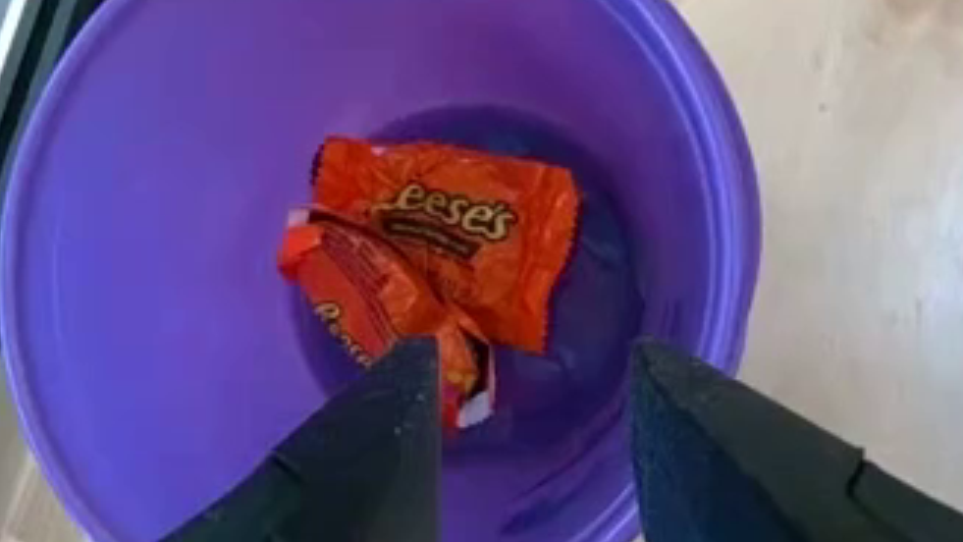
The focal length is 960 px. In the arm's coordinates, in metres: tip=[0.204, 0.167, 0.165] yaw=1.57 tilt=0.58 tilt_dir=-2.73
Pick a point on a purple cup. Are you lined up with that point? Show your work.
Purple cup: at (393, 7)
Where the gripper would land: (642, 383)
Gap right in the picture ≈ -0.051 m
Gap up in the picture ≈ 0.089 m
Picture right, in the arm's axes = (cos(yaw), sin(yaw)) = (cos(1.57), sin(1.57)) = (0.001, 1.000)
Picture up, in the arm's axes = (-sin(yaw), cos(yaw)) = (-1.000, 0.001)
Move = gap right × picture right + gap up × picture up = -0.051 × (0.001, 1.000) + 0.089 × (-1.000, 0.001) = (-0.089, -0.051) m
New position = tip + move = (0.204, 0.167) + (-0.089, -0.051) = (0.115, 0.116) m
Distance to move = √((-0.089)² + (-0.051)²) = 0.103 m
Lined up (within 0.02 m)? 0.103 ≥ 0.02, so no
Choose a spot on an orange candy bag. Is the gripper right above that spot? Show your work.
Orange candy bag: at (478, 213)
Where the gripper would land: (642, 383)
Gap right in the picture ≈ -0.041 m
Gap up in the picture ≈ 0.047 m
Picture right, in the arm's axes = (cos(yaw), sin(yaw)) = (cos(1.57), sin(1.57)) = (0.001, 1.000)
Picture up, in the arm's axes = (-sin(yaw), cos(yaw)) = (-1.000, 0.001)
Move = gap right × picture right + gap up × picture up = -0.041 × (0.001, 1.000) + 0.047 × (-1.000, 0.001) = (-0.047, -0.041) m
New position = tip + move = (0.204, 0.167) + (-0.047, -0.041) = (0.157, 0.126) m
Distance to move = √((-0.047)² + (-0.041)²) = 0.062 m
Lined up (within 0.02 m)? 0.062 ≥ 0.02, so no
